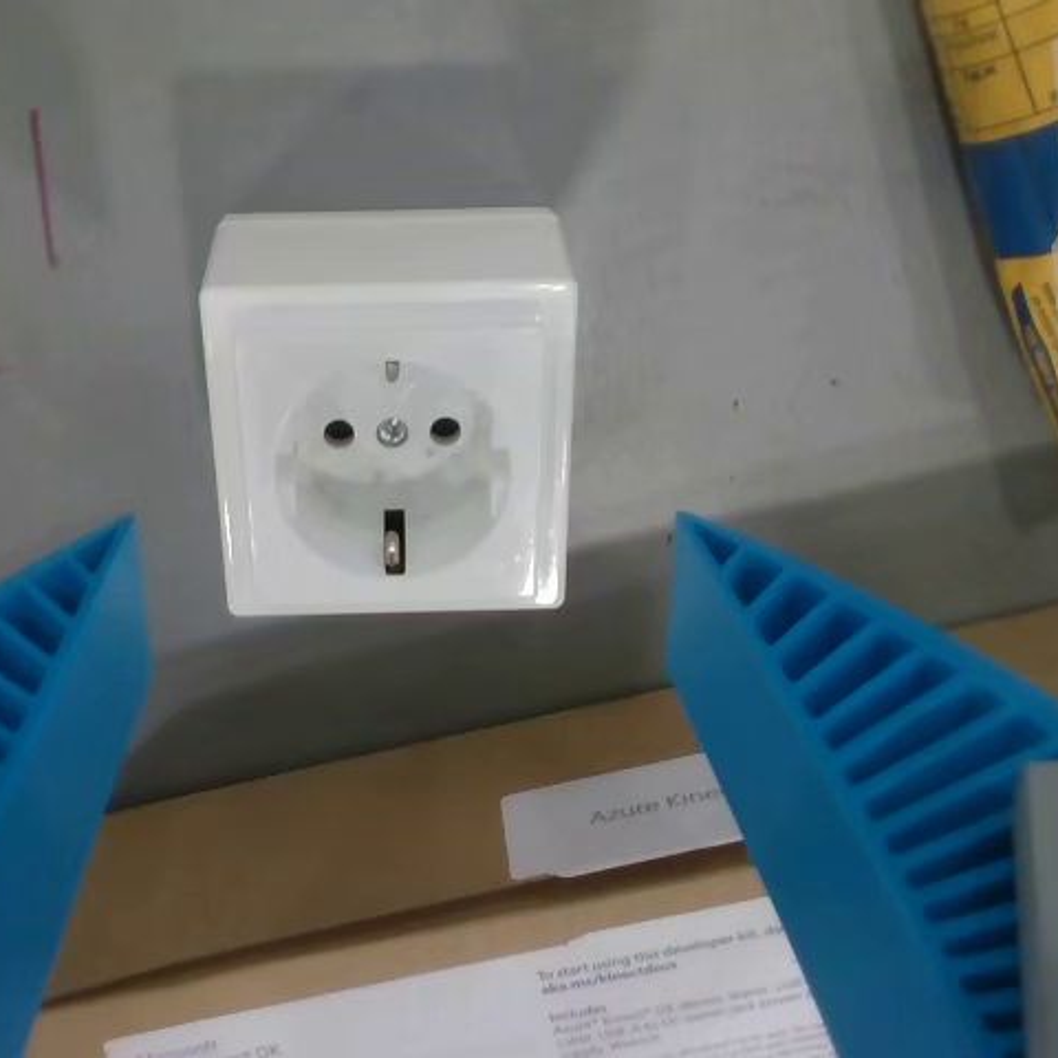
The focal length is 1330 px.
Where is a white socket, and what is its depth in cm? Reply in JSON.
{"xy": [391, 351], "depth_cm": 21.5}
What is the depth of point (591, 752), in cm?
28.8
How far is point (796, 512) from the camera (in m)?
0.286
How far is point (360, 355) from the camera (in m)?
0.216
